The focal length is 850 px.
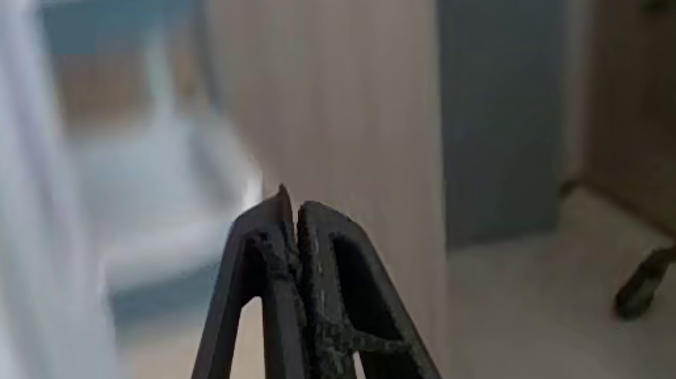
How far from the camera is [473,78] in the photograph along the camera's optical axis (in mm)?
2239

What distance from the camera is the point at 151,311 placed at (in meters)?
0.633

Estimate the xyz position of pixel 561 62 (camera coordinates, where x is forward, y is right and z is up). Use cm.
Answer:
(231.8, 55.4, 31.6)

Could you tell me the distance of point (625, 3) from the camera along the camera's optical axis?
7.506 feet

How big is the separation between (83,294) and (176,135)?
0.587m

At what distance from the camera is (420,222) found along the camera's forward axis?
4.426 ft

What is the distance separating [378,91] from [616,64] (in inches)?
51.84

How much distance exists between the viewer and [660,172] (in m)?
2.306

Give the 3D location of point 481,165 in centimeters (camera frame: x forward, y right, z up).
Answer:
(234.3, 36.5, 5.6)

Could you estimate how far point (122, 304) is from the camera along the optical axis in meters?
0.629

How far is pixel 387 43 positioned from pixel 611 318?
1.094 metres

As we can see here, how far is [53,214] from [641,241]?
2.140m

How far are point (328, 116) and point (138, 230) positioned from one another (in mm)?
510

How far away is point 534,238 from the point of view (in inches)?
92.44

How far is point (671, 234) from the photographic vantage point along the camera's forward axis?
2305 mm

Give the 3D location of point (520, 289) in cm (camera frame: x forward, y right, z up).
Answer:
(214.6, 43.4, -24.7)

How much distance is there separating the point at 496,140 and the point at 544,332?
1.861ft

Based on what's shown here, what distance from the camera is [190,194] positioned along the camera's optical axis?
2.729 feet
